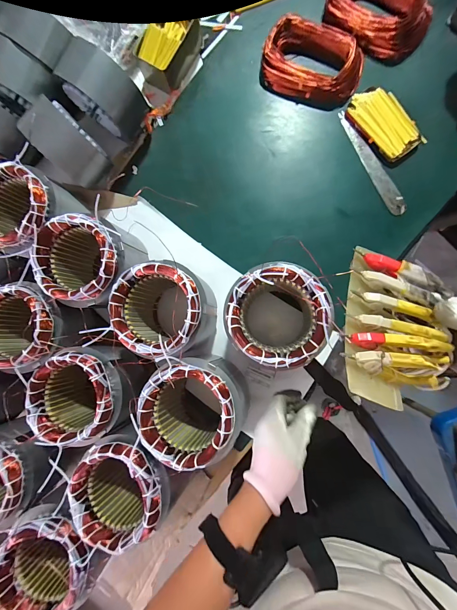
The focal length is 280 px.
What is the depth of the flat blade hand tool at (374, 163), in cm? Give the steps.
Opposite edges: (340, 111), (402, 215)
Actual span across the line of sight: about 22.9 cm
Apparent span = sqrt((402 - 340)^2 + (215 - 111)^2) = 121 px
Distance from the camera = focal length * actual span / apparent span = 280 * 22.9 / 121 = 53.0 cm
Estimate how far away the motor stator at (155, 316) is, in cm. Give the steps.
Opposite edges: (107, 310), (216, 310)
Actual span across the line of sight: about 18.6 cm
Apparent span = 216 - 107 = 109 px
Distance from the camera = focal length * actual span / apparent span = 280 * 18.6 / 109 = 47.8 cm
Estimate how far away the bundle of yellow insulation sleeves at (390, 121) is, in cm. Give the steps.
Opposite edges: (356, 93), (405, 156)
Actual span across the line of sight: about 15.0 cm
Apparent span = sqrt((405 - 356)^2 + (156 - 93)^2) = 80 px
Distance from the camera = focal length * actual span / apparent span = 280 * 15.0 / 80 = 52.5 cm
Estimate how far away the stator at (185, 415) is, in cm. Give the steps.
Opposite edges: (192, 357), (192, 471)
Actual span across the line of sight: about 18.3 cm
Apparent span = 471 - 357 = 114 px
Distance from the camera = focal length * actual span / apparent span = 280 * 18.3 / 114 = 44.9 cm
